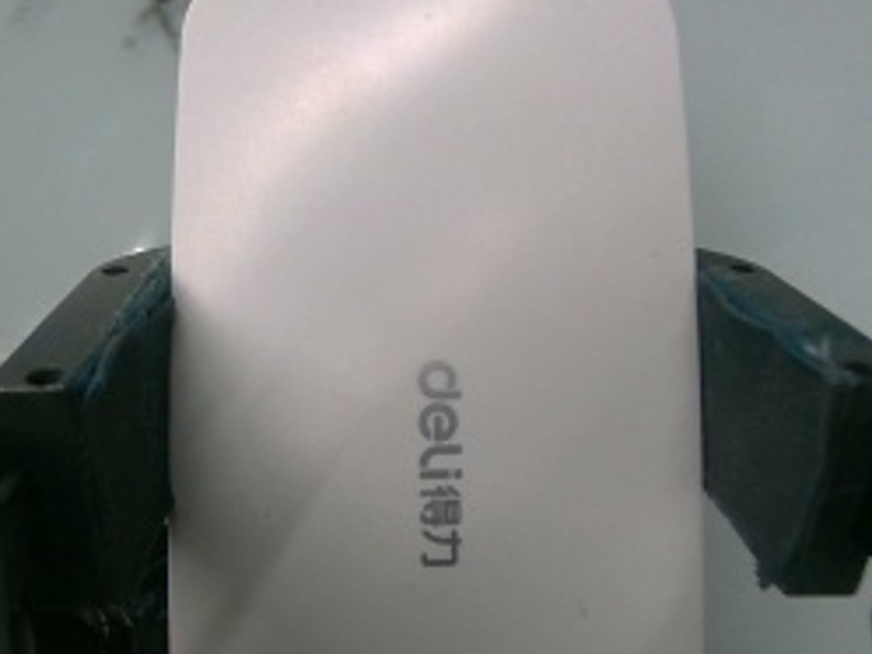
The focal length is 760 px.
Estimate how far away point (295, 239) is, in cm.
9.9
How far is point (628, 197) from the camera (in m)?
0.099
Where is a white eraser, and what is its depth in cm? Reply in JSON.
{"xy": [436, 428], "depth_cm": 9.7}
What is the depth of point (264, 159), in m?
0.100
